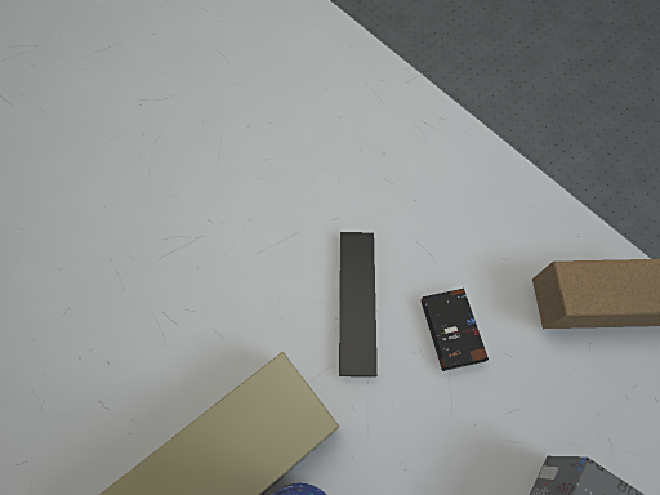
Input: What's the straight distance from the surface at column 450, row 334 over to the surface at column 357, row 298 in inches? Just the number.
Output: 2.9
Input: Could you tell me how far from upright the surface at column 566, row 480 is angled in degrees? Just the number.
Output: 0
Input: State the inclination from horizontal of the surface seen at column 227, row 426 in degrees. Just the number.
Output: 0
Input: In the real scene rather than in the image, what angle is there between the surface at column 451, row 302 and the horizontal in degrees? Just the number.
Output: 0
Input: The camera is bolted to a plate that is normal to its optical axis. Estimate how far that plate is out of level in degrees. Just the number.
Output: 24
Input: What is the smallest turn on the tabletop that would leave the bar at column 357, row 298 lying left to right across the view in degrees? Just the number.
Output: 89
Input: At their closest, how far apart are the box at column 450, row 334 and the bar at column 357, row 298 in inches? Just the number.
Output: 1.4
